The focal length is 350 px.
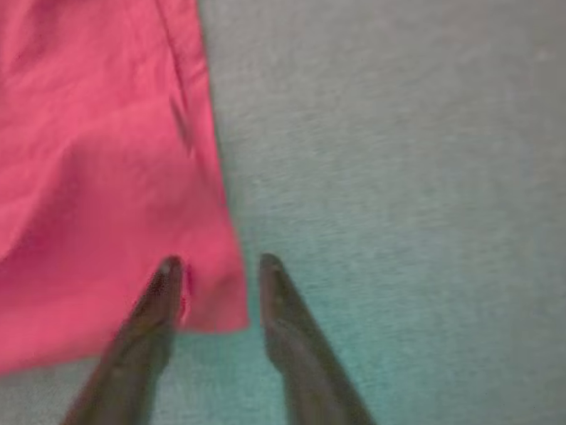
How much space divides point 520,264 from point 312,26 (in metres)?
0.118

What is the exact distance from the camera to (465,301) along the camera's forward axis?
13.5 centimetres

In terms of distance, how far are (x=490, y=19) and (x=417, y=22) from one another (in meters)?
0.029

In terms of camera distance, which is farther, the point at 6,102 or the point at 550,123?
the point at 550,123

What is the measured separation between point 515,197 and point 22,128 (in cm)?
18.8

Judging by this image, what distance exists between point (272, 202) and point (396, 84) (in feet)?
0.218

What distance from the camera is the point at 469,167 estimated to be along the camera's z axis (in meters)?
0.145

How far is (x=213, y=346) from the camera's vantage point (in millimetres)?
118

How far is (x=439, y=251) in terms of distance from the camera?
13.7 cm

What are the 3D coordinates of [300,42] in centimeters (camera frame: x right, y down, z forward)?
(0.6, -6.7, 14.6)

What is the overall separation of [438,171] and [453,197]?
11 mm

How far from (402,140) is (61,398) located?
157mm

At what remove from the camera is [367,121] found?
0.142 m

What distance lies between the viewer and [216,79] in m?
0.141

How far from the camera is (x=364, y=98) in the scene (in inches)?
5.67

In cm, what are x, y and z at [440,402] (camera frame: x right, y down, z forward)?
(5.3, 6.5, 12.6)

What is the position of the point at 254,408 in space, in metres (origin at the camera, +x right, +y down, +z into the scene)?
(-0.009, 0.068, 0.117)

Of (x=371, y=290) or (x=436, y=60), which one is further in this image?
(x=436, y=60)

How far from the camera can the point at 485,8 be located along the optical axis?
0.524 feet

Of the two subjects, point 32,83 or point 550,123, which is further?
point 550,123

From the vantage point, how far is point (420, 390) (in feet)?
0.412
